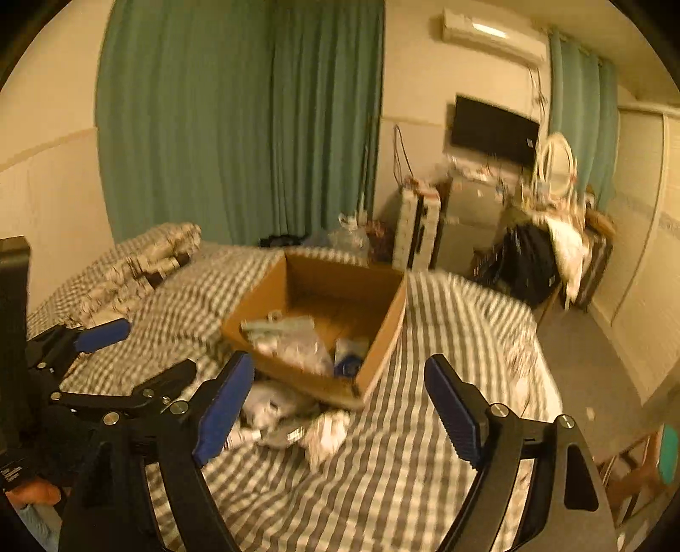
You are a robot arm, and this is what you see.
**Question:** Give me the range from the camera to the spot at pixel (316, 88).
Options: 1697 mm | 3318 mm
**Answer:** 1697 mm

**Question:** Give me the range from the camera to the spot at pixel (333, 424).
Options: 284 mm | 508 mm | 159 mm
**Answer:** 284 mm

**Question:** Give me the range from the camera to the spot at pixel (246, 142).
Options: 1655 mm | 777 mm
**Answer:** 1655 mm

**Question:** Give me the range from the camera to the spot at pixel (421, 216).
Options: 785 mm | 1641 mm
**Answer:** 1641 mm

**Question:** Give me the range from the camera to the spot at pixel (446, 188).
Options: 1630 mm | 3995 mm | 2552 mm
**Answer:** 1630 mm

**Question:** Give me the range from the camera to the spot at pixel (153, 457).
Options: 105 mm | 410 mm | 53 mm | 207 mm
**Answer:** 53 mm

